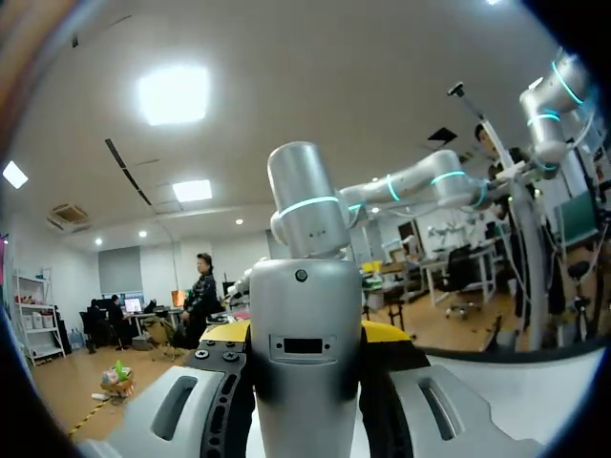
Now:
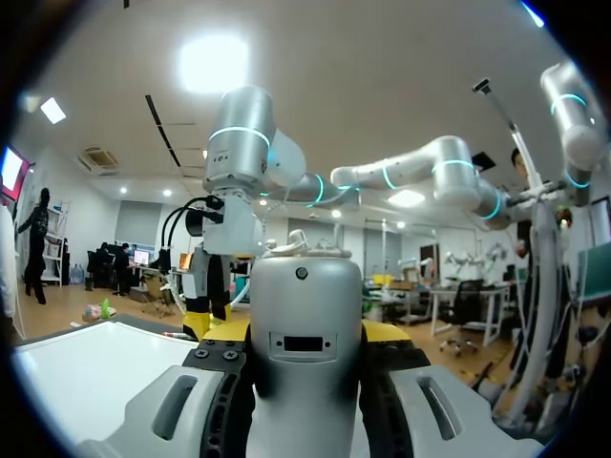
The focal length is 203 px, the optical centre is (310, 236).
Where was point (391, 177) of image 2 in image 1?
[397, 192]
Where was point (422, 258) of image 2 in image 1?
[403, 236]
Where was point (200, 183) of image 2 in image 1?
[174, 217]
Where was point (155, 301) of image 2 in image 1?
[160, 345]
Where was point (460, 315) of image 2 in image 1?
[455, 281]
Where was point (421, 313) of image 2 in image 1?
[417, 288]
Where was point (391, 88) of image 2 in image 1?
[351, 87]
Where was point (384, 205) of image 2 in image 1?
hidden
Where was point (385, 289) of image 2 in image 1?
[376, 275]
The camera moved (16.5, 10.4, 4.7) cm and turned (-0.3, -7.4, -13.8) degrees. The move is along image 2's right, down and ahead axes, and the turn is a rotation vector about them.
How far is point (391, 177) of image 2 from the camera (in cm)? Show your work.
Match in image 1: (397, 192)
Lens distortion: too large to triangulate
Estimated depth ≈ 54.9 cm
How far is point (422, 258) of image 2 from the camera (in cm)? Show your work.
Match in image 1: (403, 236)
Lens distortion: too large to triangulate
Estimated depth ≈ 481.9 cm
